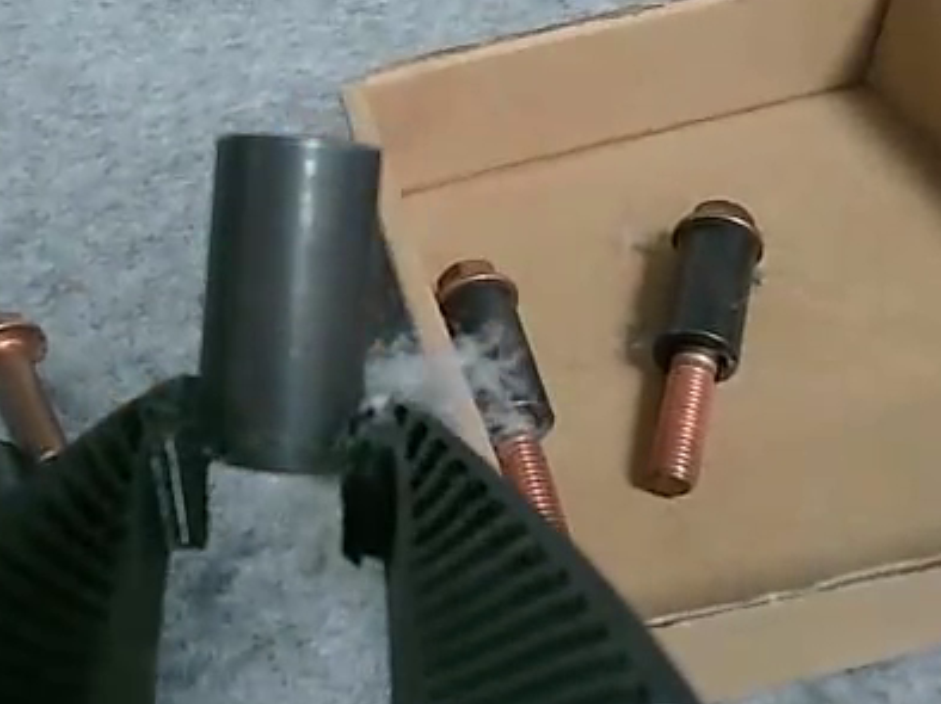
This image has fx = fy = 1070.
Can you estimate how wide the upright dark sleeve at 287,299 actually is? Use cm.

1.9 centimeters

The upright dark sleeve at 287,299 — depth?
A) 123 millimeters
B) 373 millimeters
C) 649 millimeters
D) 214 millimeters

A)

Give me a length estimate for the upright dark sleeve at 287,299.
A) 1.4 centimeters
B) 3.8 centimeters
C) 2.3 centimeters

B)

